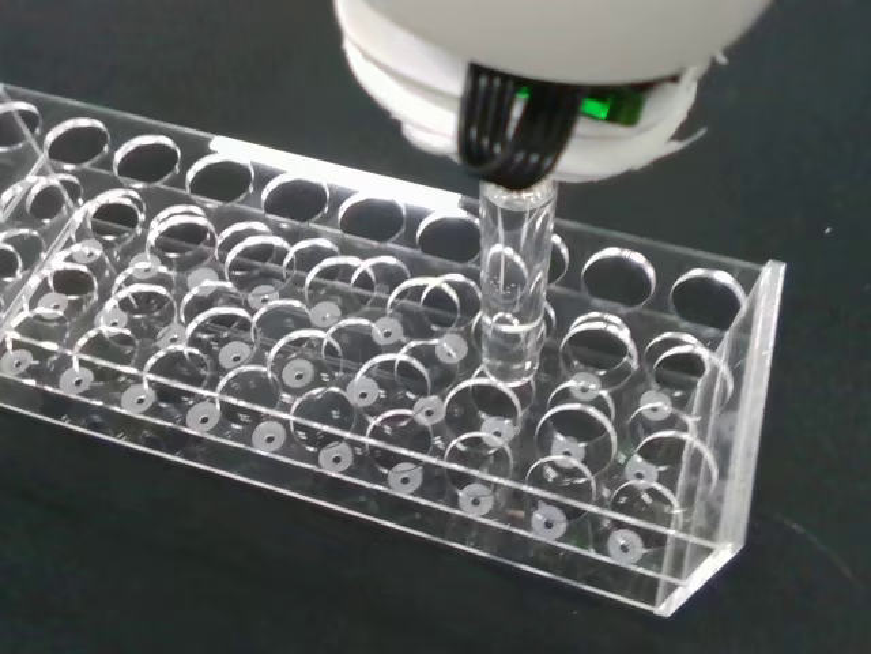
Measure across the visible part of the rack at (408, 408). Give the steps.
True span ≈ 10.5 cm
Opposite edges: (313, 500), (412, 184)
Span in pixels = √((412 − 313)² + (500 − 184)²) = 331 px
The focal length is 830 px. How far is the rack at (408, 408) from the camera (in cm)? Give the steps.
Distance = focal length × true span ÷ span in pixels = 830 × 10.5 ÷ 331 = 26.3 cm
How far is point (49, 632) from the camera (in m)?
0.247
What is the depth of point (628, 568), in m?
0.253
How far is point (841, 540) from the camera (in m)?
0.259
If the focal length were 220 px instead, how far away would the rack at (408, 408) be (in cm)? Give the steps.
Distance = focal length × true span ÷ span in pixels = 220 × 10.5 ÷ 331 = 7.0 cm
